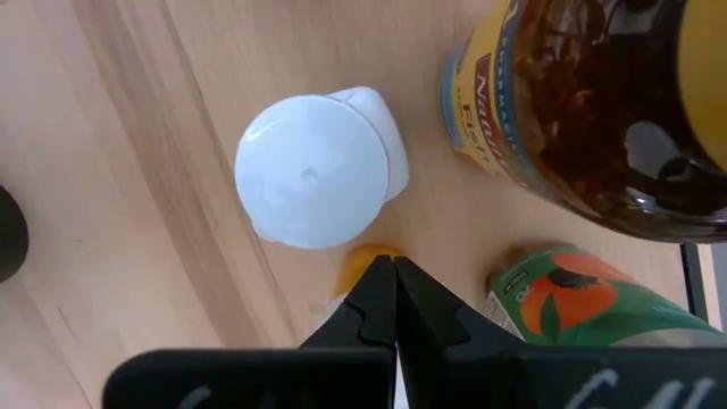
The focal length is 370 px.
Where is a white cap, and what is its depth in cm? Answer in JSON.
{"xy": [311, 163], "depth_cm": 9.2}
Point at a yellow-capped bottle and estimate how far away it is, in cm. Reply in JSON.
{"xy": [584, 83], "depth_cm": 6.2}
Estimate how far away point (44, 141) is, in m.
0.226
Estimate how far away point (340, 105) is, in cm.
8.9
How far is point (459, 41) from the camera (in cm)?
16.1
